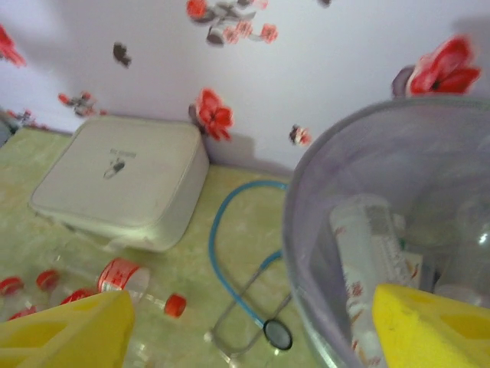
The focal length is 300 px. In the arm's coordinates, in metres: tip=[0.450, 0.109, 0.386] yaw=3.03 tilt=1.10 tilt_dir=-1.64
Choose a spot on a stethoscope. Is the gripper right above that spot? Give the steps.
Stethoscope: at (278, 335)
Where the gripper would land: below the picture
Error right in the picture ≈ 0.000 m
Error up in the picture ≈ 0.056 m
Picture right, in the arm's axes = (cos(yaw), sin(yaw)) = (cos(3.03), sin(3.03)) = (-0.994, 0.111)
Picture up, in the arm's axes = (-sin(yaw), cos(yaw)) = (-0.111, -0.994)
Move = error right × picture right + error up × picture up = 0.000 × (-0.994, 0.111) + 0.056 × (-0.111, -0.994) = (-0.006, -0.056) m
New position = tip + move = (0.450, 0.109) + (-0.006, -0.056) = (0.444, 0.053) m
Length of the move = √((-0.006)² + (-0.056)²) = 0.056 m
Lined up (within 0.02 m)? 0.056 ≥ 0.02, so no
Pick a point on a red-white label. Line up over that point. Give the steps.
Red-white label: at (116, 274)
Where the gripper would land: below the picture
Error right in the picture ≈ -0.226 m
Error up in the picture ≈ 0.137 m
Picture right, in the arm's axes = (cos(yaw), sin(yaw)) = (cos(3.03), sin(3.03)) = (-0.994, 0.111)
Picture up, in the arm's axes = (-sin(yaw), cos(yaw)) = (-0.111, -0.994)
Move = error right × picture right + error up × picture up = -0.226 × (-0.994, 0.111) + 0.137 × (-0.111, -0.994) = (0.209, -0.161) m
New position = tip + move = (0.450, 0.109) + (0.209, -0.161) = (0.659, -0.052) m
Length of the move = √(0.209² + (-0.161)²) = 0.264 m
Lined up before moving (within 0.02 m)? 0.264 ≥ 0.02, so no
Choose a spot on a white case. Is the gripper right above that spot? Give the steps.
White case: at (125, 183)
Where the gripper would land: below the picture
Error right in the picture ≈ -0.230 m
Error up in the picture ≈ 0.276 m
Picture right, in the arm's axes = (cos(yaw), sin(yaw)) = (cos(3.03), sin(3.03)) = (-0.994, 0.111)
Picture up, in the arm's axes = (-sin(yaw), cos(yaw)) = (-0.111, -0.994)
Move = error right × picture right + error up × picture up = -0.230 × (-0.994, 0.111) + 0.276 × (-0.111, -0.994) = (0.198, -0.300) m
New position = tip + move = (0.450, 0.109) + (0.198, -0.300) = (0.648, -0.191) m
Length of the move = √(0.198² + (-0.300)²) = 0.359 m
Lined up (within 0.02 m)? 0.359 ≥ 0.02, so no
